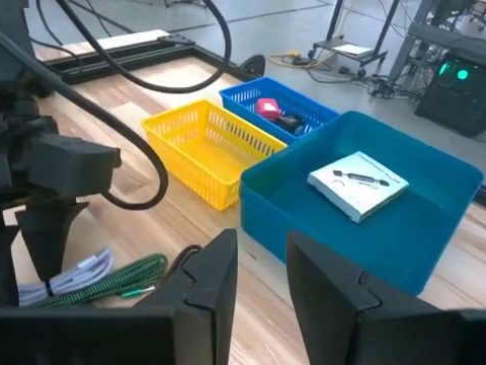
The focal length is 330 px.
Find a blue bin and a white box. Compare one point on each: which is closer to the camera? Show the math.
Blue bin: pixel (395, 243), depth ≈ 37.9 cm
White box: pixel (358, 184), depth ≈ 42.0 cm
Compare the depths: 37.9 < 42.0
Closer: blue bin
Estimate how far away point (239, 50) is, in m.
3.133
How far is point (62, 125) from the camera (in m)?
0.476
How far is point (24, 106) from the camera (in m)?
0.246
